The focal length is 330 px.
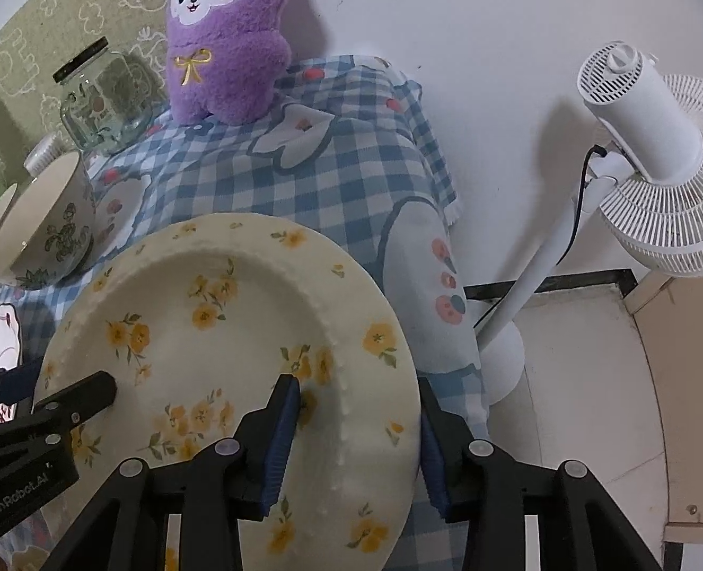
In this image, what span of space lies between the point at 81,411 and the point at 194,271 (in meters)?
0.09

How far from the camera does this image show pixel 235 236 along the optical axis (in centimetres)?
15.1

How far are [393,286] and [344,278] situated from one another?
0.130 ft

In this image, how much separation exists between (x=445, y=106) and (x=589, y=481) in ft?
1.50

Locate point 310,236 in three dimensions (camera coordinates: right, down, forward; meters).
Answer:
(-0.018, -0.022, 0.143)

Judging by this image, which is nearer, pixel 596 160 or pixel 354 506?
pixel 354 506

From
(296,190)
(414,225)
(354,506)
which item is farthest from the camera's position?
(296,190)

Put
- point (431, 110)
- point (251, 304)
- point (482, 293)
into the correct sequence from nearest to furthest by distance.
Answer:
point (251, 304) < point (431, 110) < point (482, 293)

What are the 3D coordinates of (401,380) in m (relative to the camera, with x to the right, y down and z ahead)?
(0.016, 0.030, 0.101)

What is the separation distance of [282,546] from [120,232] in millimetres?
249

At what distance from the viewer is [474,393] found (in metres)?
0.13

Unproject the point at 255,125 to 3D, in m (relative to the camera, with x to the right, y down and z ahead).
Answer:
(-0.085, -0.144, 0.258)

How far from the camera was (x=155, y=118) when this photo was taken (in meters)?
0.31

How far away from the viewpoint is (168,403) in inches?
5.31

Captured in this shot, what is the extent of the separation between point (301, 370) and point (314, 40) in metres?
0.37

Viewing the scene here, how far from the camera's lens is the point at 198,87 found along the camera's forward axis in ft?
0.75

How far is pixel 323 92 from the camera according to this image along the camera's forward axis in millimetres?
268

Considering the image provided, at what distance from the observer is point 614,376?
75.5cm

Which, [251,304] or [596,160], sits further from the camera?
[596,160]

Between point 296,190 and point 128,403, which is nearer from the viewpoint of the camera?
point 128,403

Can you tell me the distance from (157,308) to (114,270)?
3.8 cm

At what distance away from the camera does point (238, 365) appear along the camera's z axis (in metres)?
0.14

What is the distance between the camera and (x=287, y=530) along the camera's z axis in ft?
0.28
